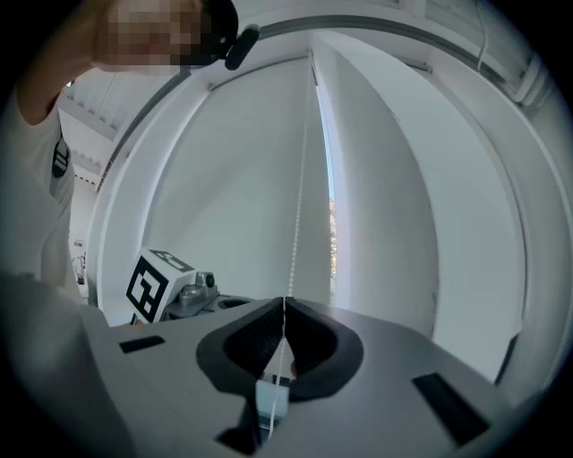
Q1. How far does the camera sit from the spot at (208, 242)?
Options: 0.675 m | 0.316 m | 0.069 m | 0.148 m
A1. 0.316 m

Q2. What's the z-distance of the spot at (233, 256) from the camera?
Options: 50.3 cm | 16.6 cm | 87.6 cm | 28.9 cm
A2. 28.9 cm

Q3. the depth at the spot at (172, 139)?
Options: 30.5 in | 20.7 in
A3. 20.7 in

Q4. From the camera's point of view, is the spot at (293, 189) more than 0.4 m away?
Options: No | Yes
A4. No

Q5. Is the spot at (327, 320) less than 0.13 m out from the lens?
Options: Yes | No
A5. Yes

